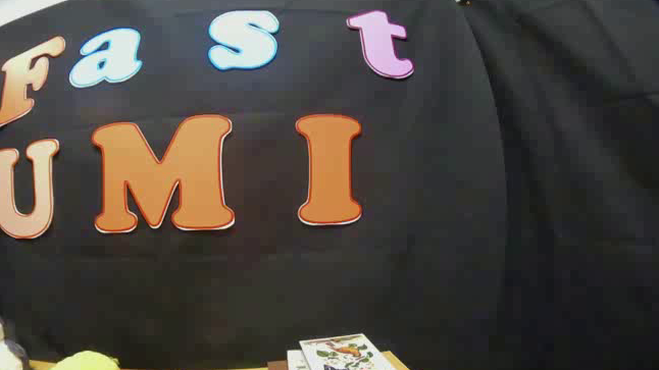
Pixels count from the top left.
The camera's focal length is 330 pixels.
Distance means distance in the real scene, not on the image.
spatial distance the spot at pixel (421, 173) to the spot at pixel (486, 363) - 71.3cm
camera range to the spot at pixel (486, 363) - 84.7cm
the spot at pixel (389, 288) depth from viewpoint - 83.5cm
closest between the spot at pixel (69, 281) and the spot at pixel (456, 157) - the spot at pixel (69, 281)
